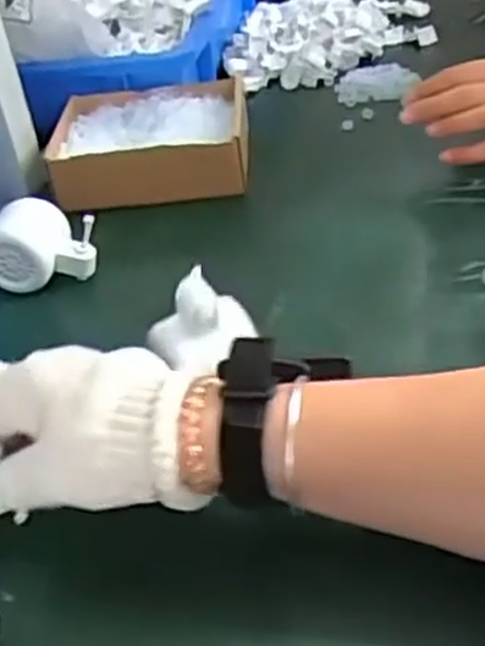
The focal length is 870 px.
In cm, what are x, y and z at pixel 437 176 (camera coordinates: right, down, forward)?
(15.7, -11.8, 70.4)

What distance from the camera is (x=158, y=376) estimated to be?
0.424m

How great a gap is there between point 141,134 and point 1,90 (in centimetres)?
13.3

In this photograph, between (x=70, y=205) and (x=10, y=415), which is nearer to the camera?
(x=10, y=415)

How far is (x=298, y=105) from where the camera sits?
87.8 centimetres

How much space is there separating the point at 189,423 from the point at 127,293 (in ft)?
0.983

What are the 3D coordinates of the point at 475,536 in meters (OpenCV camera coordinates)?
(0.099, 0.090, 0.385)

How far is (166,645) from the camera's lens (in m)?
0.414

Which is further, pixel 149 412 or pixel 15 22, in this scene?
pixel 15 22

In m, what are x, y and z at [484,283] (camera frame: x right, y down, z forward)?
(0.159, -0.026, 0.584)

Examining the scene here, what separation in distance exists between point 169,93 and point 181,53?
49 millimetres

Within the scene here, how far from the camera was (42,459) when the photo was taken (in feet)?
1.363

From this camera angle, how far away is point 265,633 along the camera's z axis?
0.411m

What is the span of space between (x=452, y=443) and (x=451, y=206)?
1.078 feet

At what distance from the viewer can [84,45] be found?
2.695 feet

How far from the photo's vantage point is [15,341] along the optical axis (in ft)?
2.188

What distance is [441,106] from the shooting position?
26.52 inches

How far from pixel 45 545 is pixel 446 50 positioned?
2.357ft

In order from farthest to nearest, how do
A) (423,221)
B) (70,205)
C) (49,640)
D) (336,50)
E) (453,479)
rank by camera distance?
1. (336,50)
2. (70,205)
3. (423,221)
4. (49,640)
5. (453,479)

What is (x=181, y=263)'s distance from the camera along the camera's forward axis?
0.700 meters

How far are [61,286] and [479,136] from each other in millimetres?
342

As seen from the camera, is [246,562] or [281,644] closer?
[281,644]

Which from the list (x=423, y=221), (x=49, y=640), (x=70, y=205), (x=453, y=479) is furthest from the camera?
(x=70, y=205)
